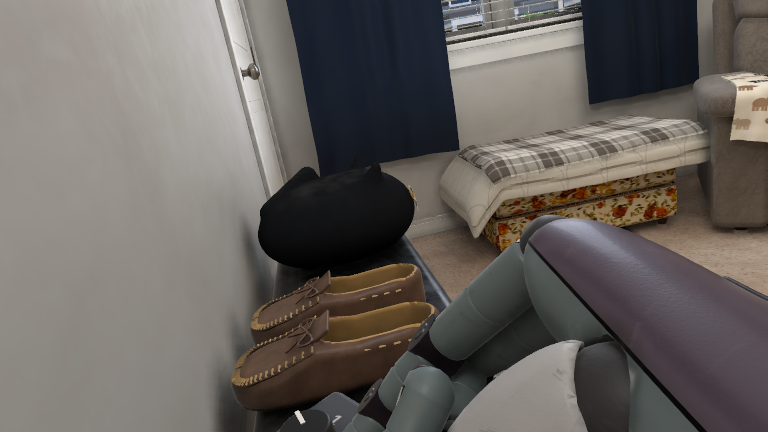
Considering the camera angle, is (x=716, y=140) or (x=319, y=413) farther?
(x=716, y=140)

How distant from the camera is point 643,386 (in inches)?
2.69

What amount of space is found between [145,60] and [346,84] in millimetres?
1723

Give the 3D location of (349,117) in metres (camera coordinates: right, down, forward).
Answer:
(-0.166, -0.473, 2.323)

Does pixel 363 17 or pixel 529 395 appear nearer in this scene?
pixel 529 395

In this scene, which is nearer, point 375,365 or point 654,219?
point 375,365

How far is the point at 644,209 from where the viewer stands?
2.109m

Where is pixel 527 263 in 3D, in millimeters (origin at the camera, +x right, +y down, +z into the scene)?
(34, 11, 115)

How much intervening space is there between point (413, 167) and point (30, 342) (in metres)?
2.296

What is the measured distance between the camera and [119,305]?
0.400 meters

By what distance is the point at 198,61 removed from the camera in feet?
3.118

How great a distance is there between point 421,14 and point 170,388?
2.098m

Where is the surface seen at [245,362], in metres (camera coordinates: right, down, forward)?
(-0.181, 0.191, 0.631)

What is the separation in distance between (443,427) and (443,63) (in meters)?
2.278

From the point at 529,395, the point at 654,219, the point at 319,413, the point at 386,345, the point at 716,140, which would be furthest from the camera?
the point at 654,219

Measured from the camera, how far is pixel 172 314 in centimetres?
51.3

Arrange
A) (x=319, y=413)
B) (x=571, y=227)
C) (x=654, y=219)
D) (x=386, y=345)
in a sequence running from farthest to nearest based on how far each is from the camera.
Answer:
(x=654, y=219)
(x=386, y=345)
(x=319, y=413)
(x=571, y=227)

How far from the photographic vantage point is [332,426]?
21.1cm

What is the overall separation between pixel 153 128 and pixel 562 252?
1.935 ft

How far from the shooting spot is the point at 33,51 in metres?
0.356

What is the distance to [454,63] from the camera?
241.2 cm

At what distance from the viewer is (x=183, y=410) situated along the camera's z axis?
48.4 cm

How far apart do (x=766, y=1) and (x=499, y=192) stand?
1.484 m
